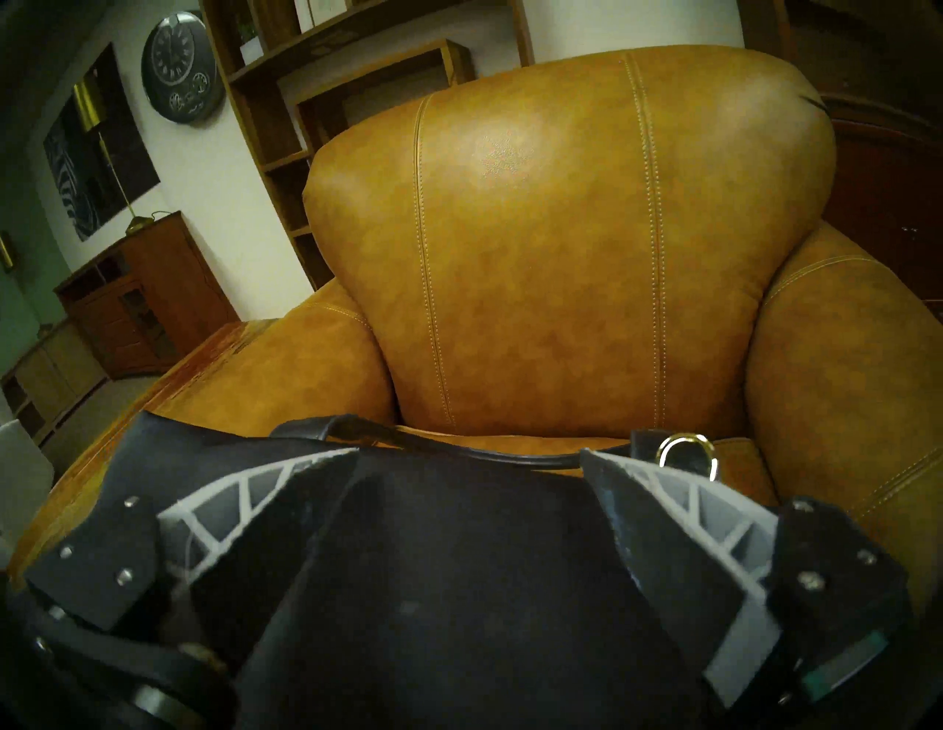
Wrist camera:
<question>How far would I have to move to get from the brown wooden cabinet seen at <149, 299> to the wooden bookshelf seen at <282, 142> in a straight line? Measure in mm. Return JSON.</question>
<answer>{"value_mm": 1299}</answer>
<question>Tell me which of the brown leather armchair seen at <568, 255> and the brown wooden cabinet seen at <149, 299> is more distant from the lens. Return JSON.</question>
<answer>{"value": "brown wooden cabinet"}</answer>
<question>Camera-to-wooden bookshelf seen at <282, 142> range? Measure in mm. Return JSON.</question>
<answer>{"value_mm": 1423}</answer>
